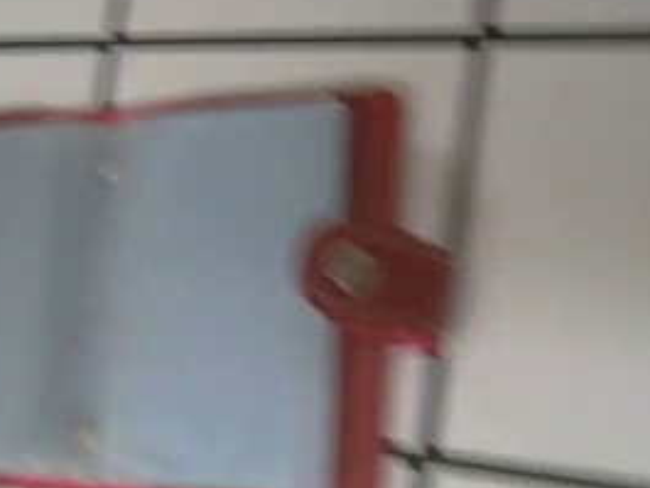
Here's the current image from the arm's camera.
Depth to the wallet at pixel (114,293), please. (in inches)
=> 9.6 inches
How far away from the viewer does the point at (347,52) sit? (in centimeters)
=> 25.2 centimeters
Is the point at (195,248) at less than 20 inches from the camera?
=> yep
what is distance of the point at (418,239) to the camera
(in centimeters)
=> 21.5 centimeters
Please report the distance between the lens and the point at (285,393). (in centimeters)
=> 22.8 centimeters
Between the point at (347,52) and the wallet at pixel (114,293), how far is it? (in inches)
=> 3.3 inches
